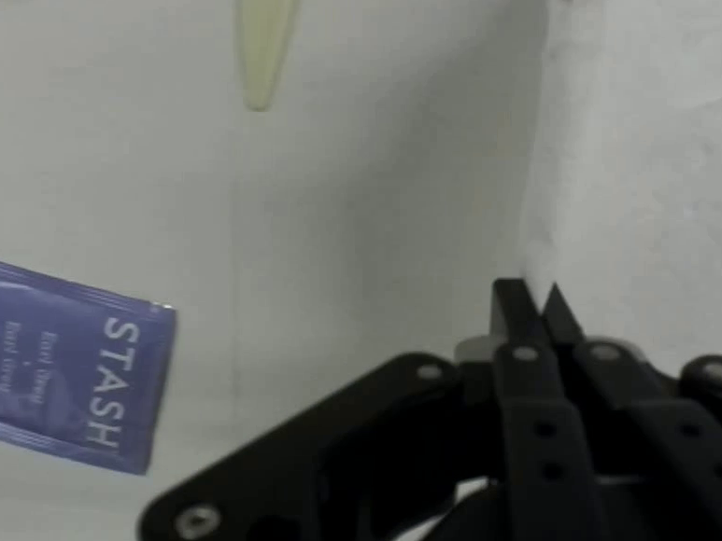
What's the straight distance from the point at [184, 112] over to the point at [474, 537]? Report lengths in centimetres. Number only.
17.3

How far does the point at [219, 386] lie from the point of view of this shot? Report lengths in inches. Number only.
9.5

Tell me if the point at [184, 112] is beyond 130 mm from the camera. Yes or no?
Yes.

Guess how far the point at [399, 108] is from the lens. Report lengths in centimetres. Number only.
20.7

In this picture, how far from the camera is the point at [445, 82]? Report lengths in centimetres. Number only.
20.3

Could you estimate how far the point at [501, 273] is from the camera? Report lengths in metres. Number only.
0.214

